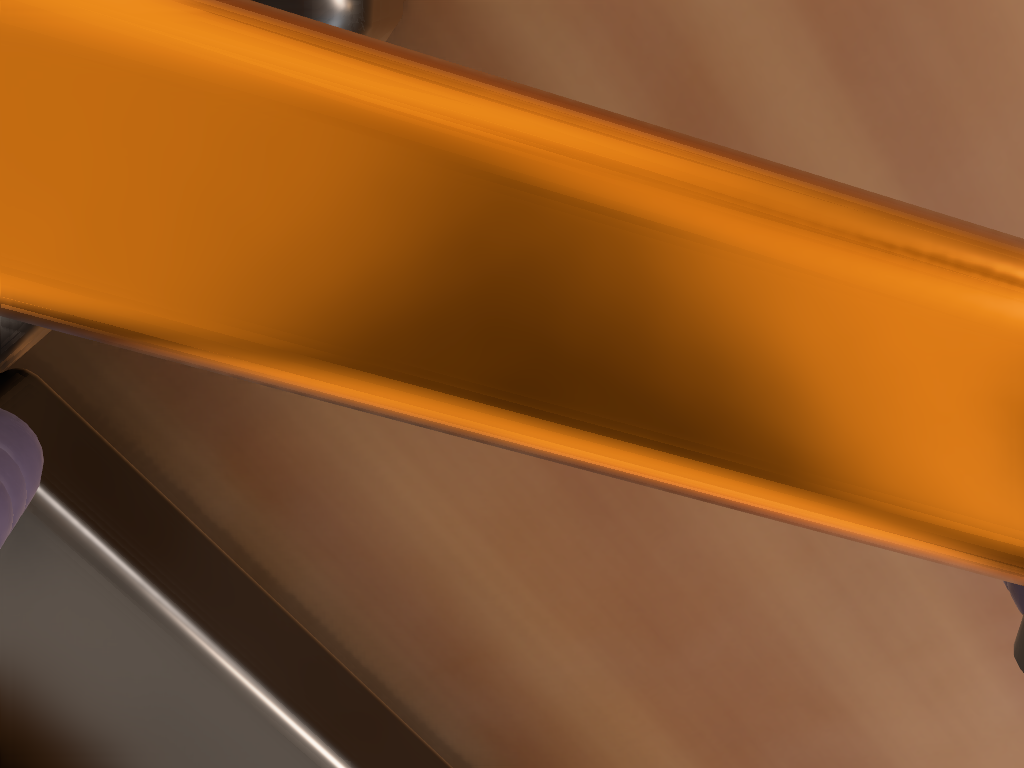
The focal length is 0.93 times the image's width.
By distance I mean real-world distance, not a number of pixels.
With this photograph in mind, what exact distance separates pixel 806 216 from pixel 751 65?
0.119 metres

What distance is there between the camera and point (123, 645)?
0.602 ft

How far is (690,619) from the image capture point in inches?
8.81

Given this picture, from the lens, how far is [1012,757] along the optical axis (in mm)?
240

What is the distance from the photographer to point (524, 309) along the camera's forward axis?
70 mm

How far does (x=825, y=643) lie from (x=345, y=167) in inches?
7.78

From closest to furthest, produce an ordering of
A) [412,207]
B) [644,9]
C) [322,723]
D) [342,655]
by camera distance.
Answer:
[412,207], [644,9], [322,723], [342,655]

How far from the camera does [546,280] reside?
0.069 m

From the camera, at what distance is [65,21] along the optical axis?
0.062m

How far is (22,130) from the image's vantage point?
65 millimetres

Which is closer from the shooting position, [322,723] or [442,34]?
[442,34]

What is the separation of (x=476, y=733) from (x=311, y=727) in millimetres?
55

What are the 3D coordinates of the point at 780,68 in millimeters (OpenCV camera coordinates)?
(49, -58, 175)

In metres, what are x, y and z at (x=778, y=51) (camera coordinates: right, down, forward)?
(0.049, -0.061, 0.174)

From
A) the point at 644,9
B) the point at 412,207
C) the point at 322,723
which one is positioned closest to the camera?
the point at 412,207

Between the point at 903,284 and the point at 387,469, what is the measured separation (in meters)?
0.152

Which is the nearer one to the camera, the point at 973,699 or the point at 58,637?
the point at 58,637

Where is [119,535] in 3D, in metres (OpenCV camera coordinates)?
(-0.075, 0.029, 0.182)

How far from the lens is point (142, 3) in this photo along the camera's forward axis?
0.063m

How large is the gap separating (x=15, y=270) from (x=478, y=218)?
33 mm

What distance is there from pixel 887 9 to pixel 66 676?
19.9 cm

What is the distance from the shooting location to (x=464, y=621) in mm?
224

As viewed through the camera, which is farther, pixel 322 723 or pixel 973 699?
pixel 973 699
